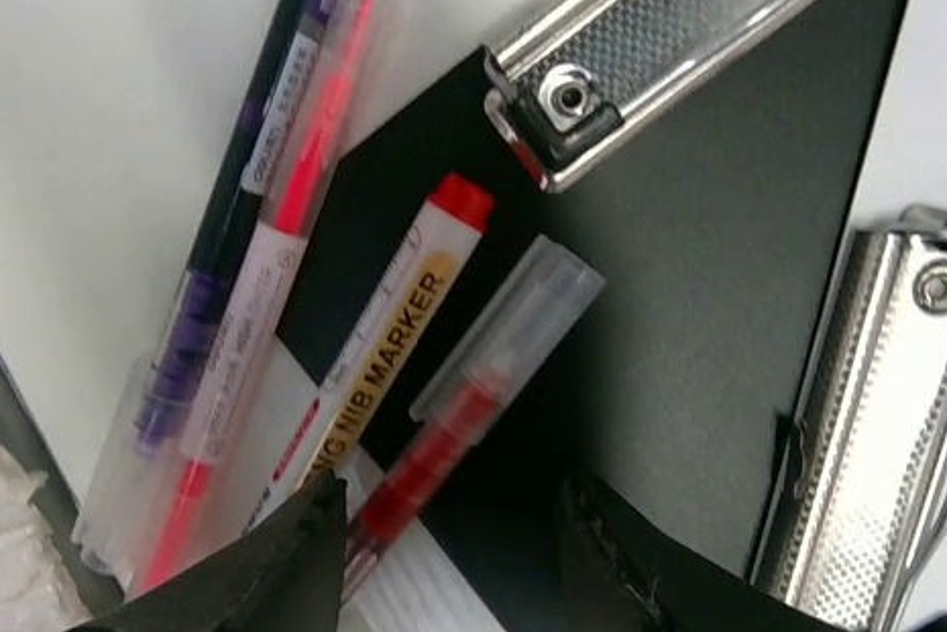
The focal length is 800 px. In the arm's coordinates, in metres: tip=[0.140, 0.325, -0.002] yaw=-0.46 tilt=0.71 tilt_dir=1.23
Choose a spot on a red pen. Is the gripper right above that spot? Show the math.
Red pen: pixel (471, 388)
Spot straight below the gripper: (453, 477)
Gap right in the picture: about 0.004 m
Gap up in the picture: about 0.017 m
Picture right, in the arm's axes = (cos(yaw), sin(yaw)) = (cos(-0.46), sin(-0.46)) = (0.896, -0.444)
Picture up, in the arm's axes = (-sin(yaw), cos(yaw)) = (0.444, 0.896)
Move = gap right * picture right + gap up * picture up = 0.004 * (0.896, -0.444) + 0.017 * (0.444, 0.896) = (0.011, 0.013) m
Goal = tip + move = (0.140, 0.325) + (0.011, 0.013) = (0.151, 0.338) m
Length of the move = sqrt(0.011^2 + 0.013^2) = 0.017 m
Lined up (within 0.02 m)? 0.017 < 0.02, so yes
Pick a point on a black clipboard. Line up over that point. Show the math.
Black clipboard: pixel (695, 317)
Spot straight below the gripper: (453, 477)
Gap right in the picture: about 0.045 m
Gap up in the picture: about 0.030 m
Picture right, in the arm's axes = (cos(yaw), sin(yaw)) = (cos(-0.46), sin(-0.46)) = (0.896, -0.444)
Picture up, in the arm's axes = (-sin(yaw), cos(yaw)) = (0.444, 0.896)
Move = gap right * picture right + gap up * picture up = 0.045 * (0.896, -0.444) + 0.030 * (0.444, 0.896) = (0.054, 0.007) m
Goal = tip + move = (0.140, 0.325) + (0.054, 0.007) = (0.194, 0.332) m
Length of the move = sqrt(0.054^2 + 0.007^2) = 0.054 m
Lined up to begin with (within 0.02 m)? 0.054 >= 0.02, so no
